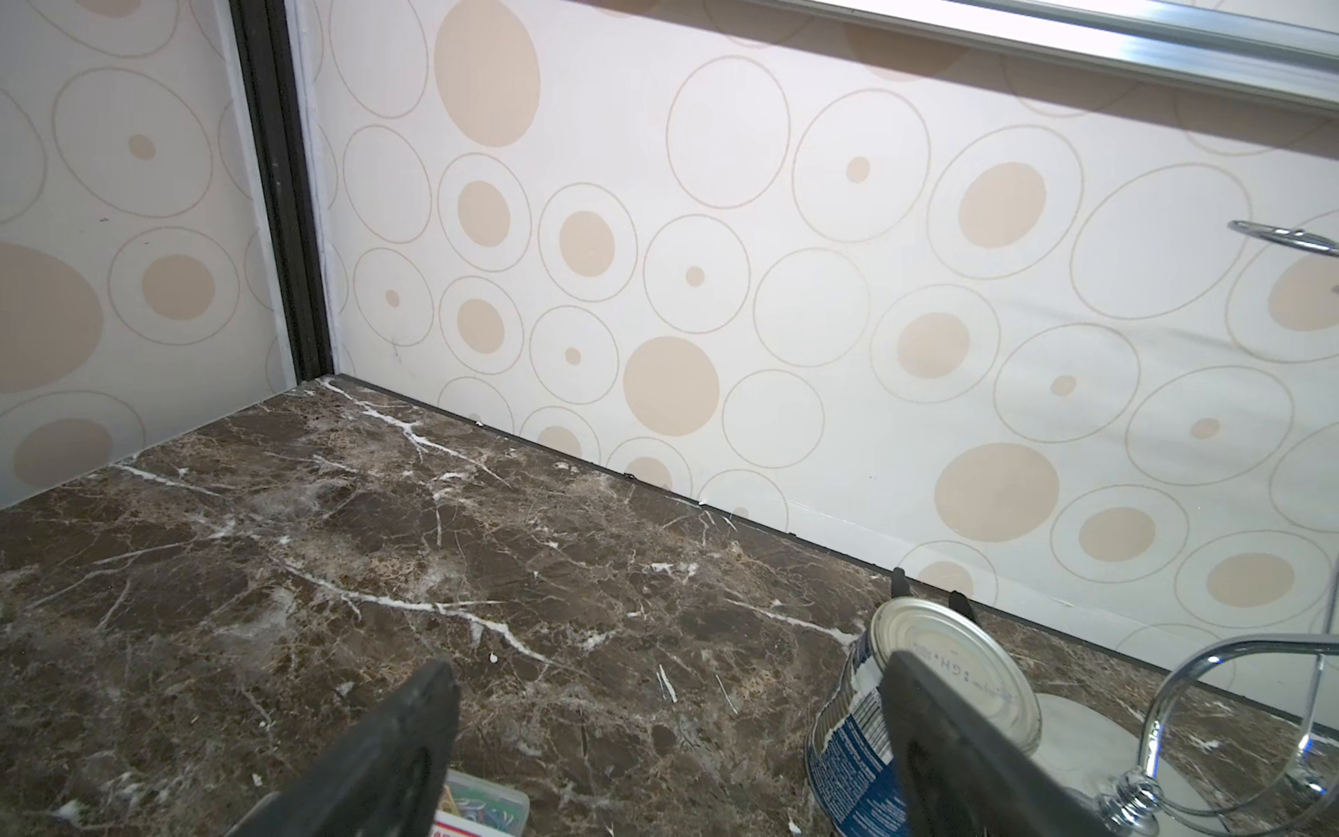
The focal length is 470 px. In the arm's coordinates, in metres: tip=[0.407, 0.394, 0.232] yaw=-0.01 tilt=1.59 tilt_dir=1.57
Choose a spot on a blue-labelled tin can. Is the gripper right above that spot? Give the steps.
Blue-labelled tin can: at (977, 673)
Where the gripper would land: below the picture
Error right in the picture: about 0.186 m
Error up in the picture: about 0.108 m
Picture right, in the arm's axes = (cos(yaw), sin(yaw)) = (cos(-0.01), sin(-0.01)) = (1.000, -0.010)
Picture up, in the arm's axes = (-sin(yaw), cos(yaw)) = (0.010, 1.000)
Move = error right * picture right + error up * picture up = 0.186 * (1.000, -0.010) + 0.108 * (0.010, 1.000) = (0.187, 0.106) m
Goal = tip + move = (0.407, 0.394) + (0.187, 0.106) = (0.594, 0.500) m
Length of the move = sqrt(0.187^2 + 0.106^2) = 0.215 m
Lined up (within 0.02 m)? 0.215 >= 0.02, so no
